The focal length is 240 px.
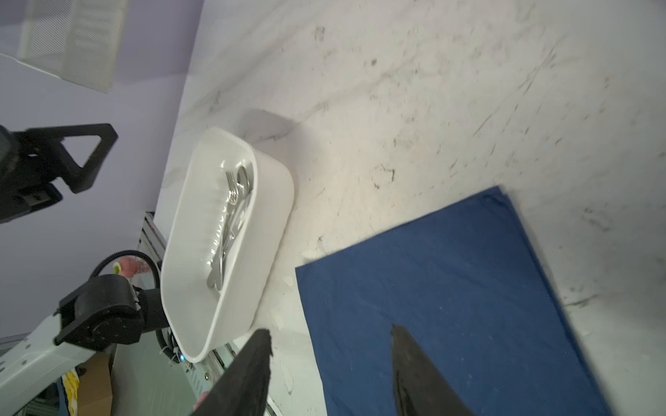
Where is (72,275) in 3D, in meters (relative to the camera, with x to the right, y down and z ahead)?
(-0.621, 0.150, 0.570)

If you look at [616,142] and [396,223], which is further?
[396,223]

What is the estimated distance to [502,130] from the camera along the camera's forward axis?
171mm

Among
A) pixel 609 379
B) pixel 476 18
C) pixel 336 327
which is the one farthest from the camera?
pixel 336 327

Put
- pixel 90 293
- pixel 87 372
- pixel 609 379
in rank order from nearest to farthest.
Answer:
pixel 609 379
pixel 90 293
pixel 87 372

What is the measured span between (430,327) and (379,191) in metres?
0.109

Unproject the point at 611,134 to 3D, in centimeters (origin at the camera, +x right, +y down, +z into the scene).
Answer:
(15.7, -3.9, 14.0)

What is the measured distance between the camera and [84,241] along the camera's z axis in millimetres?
560

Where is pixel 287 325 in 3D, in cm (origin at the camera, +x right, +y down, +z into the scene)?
(-5.2, 12.4, 28.0)

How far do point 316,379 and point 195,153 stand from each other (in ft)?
0.999

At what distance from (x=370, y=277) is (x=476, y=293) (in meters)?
0.081

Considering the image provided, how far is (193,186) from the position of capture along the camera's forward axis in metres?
0.342

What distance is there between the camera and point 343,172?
250 mm

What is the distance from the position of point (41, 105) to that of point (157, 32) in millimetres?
253

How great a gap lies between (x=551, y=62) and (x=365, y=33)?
0.161m

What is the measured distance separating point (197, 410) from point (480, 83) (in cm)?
22.9

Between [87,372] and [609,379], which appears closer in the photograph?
[609,379]

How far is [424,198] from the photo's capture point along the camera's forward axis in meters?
0.198

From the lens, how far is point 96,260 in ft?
1.936

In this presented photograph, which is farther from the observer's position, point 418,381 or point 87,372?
point 87,372

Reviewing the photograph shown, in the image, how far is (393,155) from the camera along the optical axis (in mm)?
218

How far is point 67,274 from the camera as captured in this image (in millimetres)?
563

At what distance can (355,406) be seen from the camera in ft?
0.717
